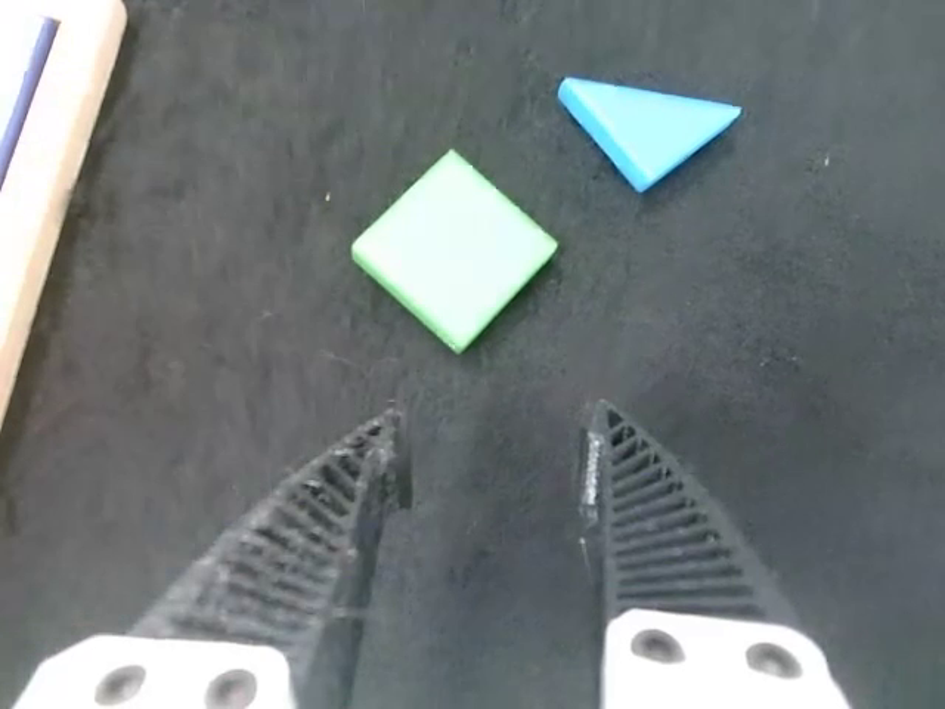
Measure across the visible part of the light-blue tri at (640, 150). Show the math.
Physical size ≈ 2.5 cm
Opposite edges: (634, 188), (651, 91)
Size in pixels = √((651 − 634)² + (188 − 91)²) = 98 px
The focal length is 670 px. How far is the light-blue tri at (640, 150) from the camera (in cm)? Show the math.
Depth = focal length × physical size / size in pixels = 670 × 2.5 / 98 = 17.1 cm
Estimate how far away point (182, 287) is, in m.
0.158
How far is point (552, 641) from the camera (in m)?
0.153
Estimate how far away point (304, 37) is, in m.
0.172
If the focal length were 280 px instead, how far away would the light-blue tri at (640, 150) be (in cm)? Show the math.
Depth = focal length × physical size / size in pixels = 280 × 2.5 / 98 = 7.1 cm
